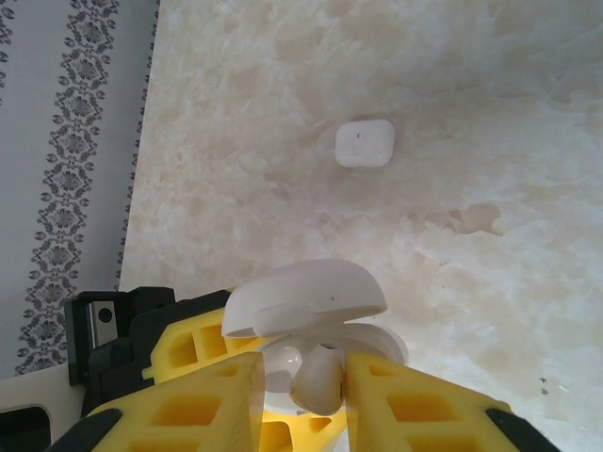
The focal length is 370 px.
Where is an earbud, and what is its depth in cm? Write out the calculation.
Pixel: (318, 384)
Endpoints: (315, 412), (317, 345)
Apparent size = √((317 − 315)² + (412 − 345)²) = 67 px
True size ≈ 1.6 cm
Depth = focal length × true size ÷ apparent size = 370 × 1.6 ÷ 67 = 8.8 cm
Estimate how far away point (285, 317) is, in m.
0.090
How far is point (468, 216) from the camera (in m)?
0.312
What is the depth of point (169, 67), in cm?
57.4
